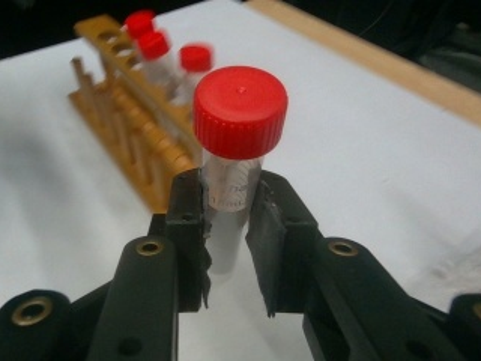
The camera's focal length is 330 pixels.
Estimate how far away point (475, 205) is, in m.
0.28
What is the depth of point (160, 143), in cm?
31.3
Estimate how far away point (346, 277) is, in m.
0.06
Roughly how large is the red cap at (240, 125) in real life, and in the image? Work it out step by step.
Actual size ≈ 1.9 cm
Edges: (240, 66), (240, 158)
Size in pixels = 158 − 66 = 92 px
